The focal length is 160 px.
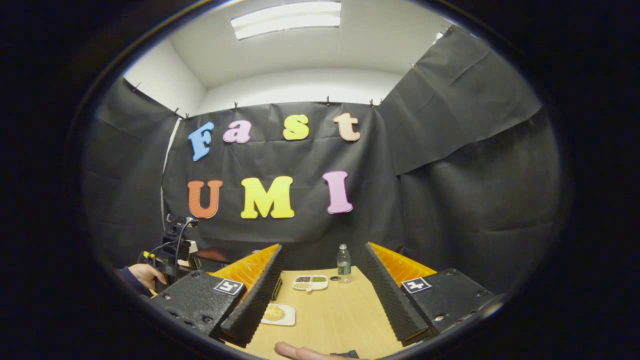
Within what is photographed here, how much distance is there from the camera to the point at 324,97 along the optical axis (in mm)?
1323

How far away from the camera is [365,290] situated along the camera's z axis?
19.53 inches

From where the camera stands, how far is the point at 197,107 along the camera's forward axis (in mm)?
1357

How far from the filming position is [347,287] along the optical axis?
0.540 metres

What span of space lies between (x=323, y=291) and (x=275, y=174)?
2.744 ft

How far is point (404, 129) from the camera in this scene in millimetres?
956

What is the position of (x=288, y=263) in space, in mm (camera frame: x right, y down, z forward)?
(-209, 563, 873)

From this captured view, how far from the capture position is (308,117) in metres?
1.195

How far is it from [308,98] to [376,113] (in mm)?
657

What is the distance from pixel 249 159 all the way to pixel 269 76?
4.843 feet

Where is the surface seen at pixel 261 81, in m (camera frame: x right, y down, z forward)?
(-0.755, -1.443, 1.508)

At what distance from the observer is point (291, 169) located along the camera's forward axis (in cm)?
106.7

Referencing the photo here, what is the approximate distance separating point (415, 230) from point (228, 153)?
141.2cm

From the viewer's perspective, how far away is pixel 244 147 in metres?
1.056

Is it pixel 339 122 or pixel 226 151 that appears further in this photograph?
pixel 339 122

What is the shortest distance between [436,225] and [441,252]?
17.2 cm

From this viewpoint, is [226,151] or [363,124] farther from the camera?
[363,124]

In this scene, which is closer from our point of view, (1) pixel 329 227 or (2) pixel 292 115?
(1) pixel 329 227

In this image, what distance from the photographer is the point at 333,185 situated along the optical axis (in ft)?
3.406

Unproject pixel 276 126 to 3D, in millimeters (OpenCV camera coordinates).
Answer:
(-357, -501, 1137)

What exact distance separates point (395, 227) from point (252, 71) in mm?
2653
